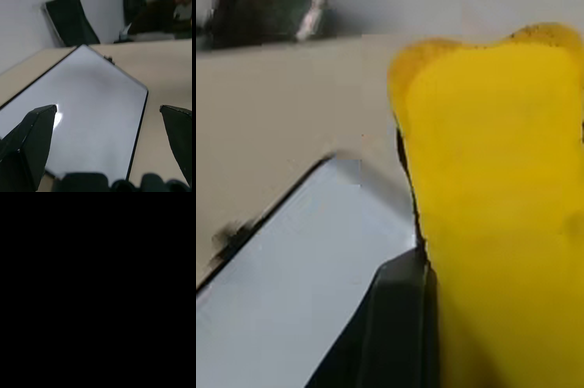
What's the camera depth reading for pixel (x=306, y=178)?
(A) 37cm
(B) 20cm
A
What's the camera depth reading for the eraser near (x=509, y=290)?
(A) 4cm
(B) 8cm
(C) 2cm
B
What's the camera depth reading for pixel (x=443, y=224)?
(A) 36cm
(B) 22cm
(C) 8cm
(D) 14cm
C
